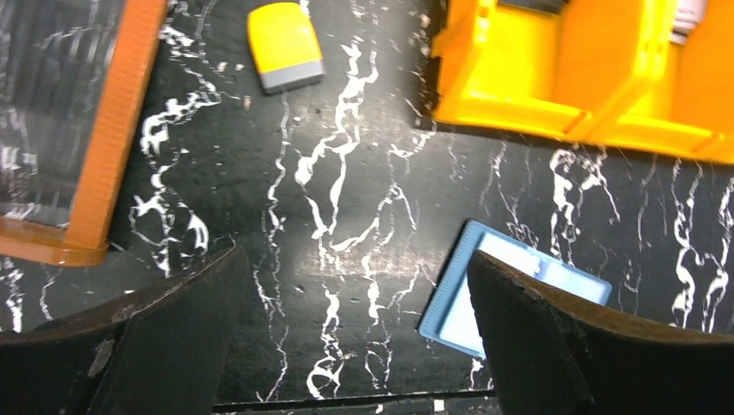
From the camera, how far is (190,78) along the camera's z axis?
0.26 m

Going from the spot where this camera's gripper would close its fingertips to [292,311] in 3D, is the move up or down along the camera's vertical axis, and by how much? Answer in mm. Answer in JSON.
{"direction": "down", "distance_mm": 60}

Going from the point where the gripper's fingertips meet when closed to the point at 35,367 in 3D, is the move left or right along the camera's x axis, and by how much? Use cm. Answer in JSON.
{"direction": "left", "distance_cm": 4.5}

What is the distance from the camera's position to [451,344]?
1.020ft

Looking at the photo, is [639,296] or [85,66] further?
[639,296]

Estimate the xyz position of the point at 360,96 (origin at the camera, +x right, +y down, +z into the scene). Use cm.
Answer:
(0.0, -8.7, 28.2)

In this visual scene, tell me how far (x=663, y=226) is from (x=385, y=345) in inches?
11.18

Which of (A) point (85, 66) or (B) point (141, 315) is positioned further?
(A) point (85, 66)

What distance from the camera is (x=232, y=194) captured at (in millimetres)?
273

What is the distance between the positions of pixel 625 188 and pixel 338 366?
0.978ft

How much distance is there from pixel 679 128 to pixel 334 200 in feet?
0.88

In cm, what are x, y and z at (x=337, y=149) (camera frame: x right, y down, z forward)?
(-1.7, -4.7, 28.3)

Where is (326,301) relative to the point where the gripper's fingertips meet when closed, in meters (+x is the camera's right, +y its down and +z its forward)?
(-0.024, 0.053, 0.145)

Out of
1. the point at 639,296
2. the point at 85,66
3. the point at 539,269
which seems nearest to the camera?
the point at 85,66

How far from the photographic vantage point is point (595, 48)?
266mm

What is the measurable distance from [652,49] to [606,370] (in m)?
0.26

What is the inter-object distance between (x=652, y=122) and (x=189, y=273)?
1.070 ft

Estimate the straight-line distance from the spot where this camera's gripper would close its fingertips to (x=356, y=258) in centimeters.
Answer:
14.7

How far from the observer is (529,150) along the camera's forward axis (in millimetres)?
313

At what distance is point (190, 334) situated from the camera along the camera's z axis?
10.2cm

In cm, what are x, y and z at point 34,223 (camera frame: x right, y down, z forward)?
(-21.9, 0.8, 24.8)

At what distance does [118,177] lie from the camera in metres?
0.24

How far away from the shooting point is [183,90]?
0.26 meters

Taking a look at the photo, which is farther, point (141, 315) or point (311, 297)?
point (311, 297)

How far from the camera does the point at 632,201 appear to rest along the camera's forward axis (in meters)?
0.34

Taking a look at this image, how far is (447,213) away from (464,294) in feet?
0.22

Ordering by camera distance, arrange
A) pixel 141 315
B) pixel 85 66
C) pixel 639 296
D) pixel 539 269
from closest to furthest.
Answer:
pixel 141 315 < pixel 85 66 < pixel 539 269 < pixel 639 296
